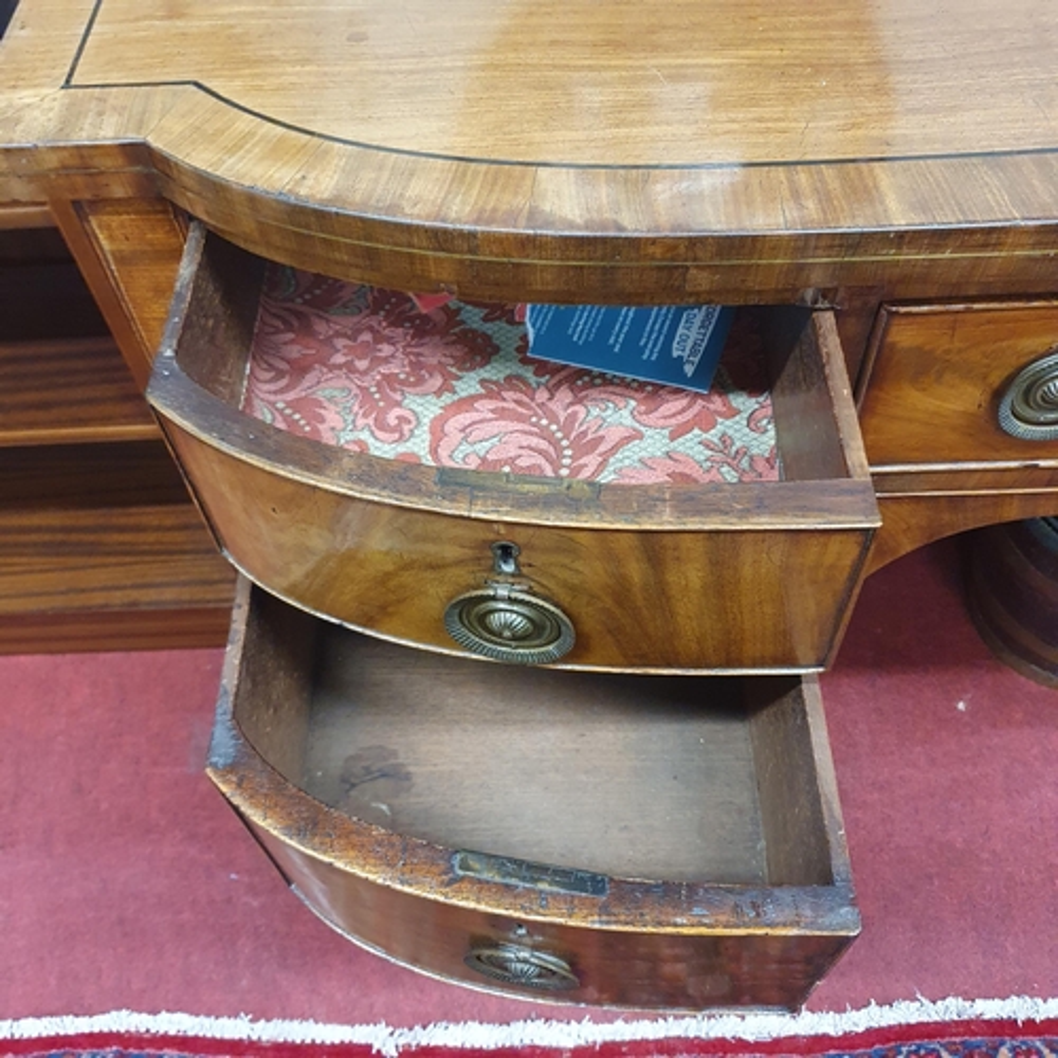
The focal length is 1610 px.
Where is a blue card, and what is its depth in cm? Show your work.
Location: (633, 339)
Edges: (525, 326), (722, 348)
Apparent size = sqrt((722 - 525)^2 + (348 - 326)^2) = 198 px
True size: about 11.6 cm
Distance = focal length * true size / apparent size = 1610 * 11.6 / 198 = 94.3 cm
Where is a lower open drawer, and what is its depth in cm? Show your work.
Location: (540, 817)
Edges: (216, 728), (851, 900)
Apparent size = sqrt((851 - 216)^2 + (900 - 728)^2) = 658 px
True size: about 40.4 cm
Distance = focal length * true size / apparent size = 1610 * 40.4 / 658 = 98.9 cm
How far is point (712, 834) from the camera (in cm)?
100.3
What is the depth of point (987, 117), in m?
0.823
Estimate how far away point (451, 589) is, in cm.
82.3
